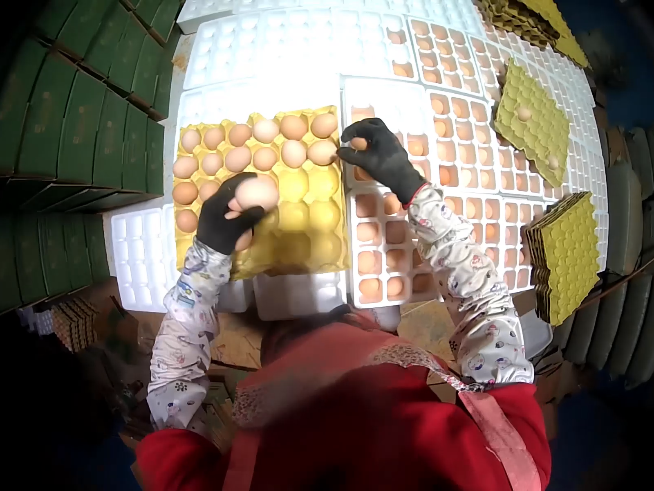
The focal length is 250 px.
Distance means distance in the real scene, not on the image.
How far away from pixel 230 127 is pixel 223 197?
181mm

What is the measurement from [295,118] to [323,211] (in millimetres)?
170

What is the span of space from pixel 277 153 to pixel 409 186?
225mm

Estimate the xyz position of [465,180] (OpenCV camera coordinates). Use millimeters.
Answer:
(312, -145, 494)

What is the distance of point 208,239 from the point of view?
11.06 inches

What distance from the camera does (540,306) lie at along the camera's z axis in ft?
1.640

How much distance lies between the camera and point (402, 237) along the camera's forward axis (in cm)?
51.6

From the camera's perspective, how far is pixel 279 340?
0.466 metres

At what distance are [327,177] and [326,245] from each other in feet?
0.368

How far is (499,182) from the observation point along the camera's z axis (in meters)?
0.492

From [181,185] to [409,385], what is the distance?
45.8 cm

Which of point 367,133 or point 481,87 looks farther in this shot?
point 481,87

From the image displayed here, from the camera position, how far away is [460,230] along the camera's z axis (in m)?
0.287

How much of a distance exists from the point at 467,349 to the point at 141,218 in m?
0.676

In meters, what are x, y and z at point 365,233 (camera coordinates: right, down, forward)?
(0.080, -0.026, 0.519)

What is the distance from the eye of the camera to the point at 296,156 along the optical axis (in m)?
0.385

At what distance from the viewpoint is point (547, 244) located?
426 mm

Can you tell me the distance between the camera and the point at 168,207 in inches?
18.37

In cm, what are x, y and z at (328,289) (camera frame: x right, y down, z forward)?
(0.4, 10.1, 57.1)
